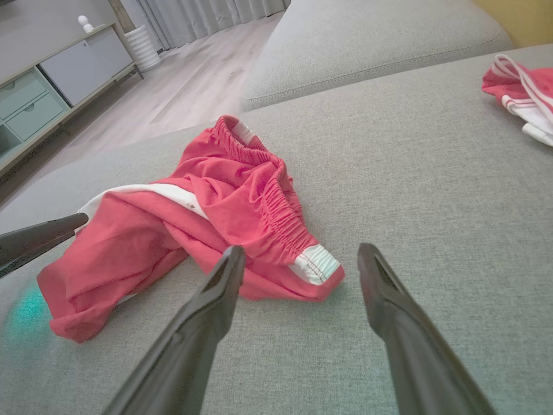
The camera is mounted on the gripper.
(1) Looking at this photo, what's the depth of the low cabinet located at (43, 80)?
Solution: Its depth is about 79.5 inches.
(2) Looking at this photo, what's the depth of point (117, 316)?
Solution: Its depth is about 9.3 inches.
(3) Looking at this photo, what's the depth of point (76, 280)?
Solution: Its depth is about 8.6 inches.
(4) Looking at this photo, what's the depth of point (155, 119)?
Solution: Its depth is about 74.4 inches.
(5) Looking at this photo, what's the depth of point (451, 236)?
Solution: Its depth is about 7.1 inches.
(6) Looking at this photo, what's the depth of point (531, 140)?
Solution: Its depth is about 8.4 inches.
